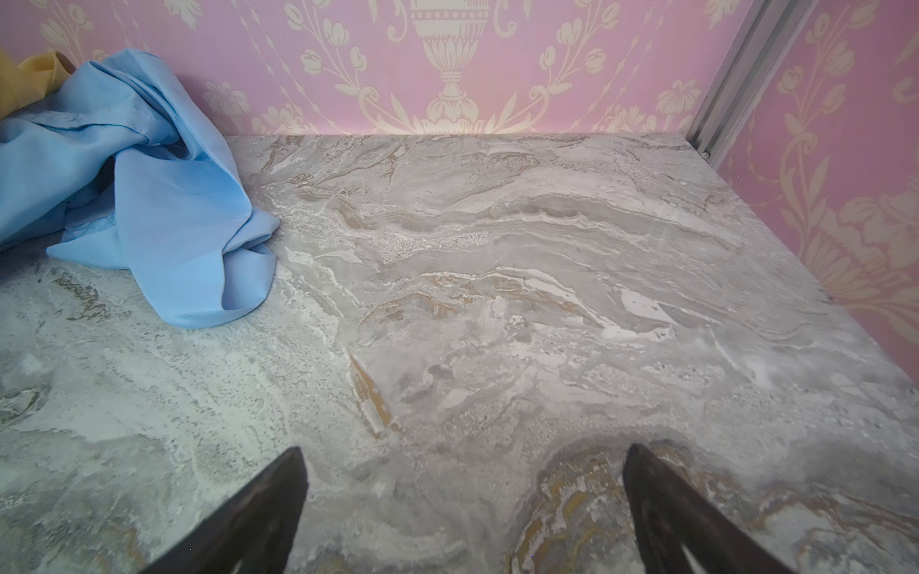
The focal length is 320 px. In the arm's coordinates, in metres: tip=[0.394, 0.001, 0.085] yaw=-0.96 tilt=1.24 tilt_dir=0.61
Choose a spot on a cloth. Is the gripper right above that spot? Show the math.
Cloth: pixel (149, 189)
Spot straight below the gripper: (459, 518)
Error right in the image ≈ -0.246 m
Error up in the image ≈ 0.201 m
Image right, in the arm's axes = (cos(yaw), sin(yaw)) = (cos(-0.96), sin(-0.96)) = (0.574, -0.819)
Image up, in the arm's axes = (-sin(yaw), cos(yaw)) = (0.819, 0.574)
Move = error right × image right + error up × image up = -0.246 × (0.574, -0.819) + 0.201 × (0.819, 0.574) = (0.023, 0.317) m
Goal = tip + move = (0.394, 0.001) + (0.023, 0.317) = (0.417, 0.318) m
Length of the move = √(0.023² + 0.317²) = 0.318 m
Lined up (within 0.02 m)? 0.318 ≥ 0.02, so no
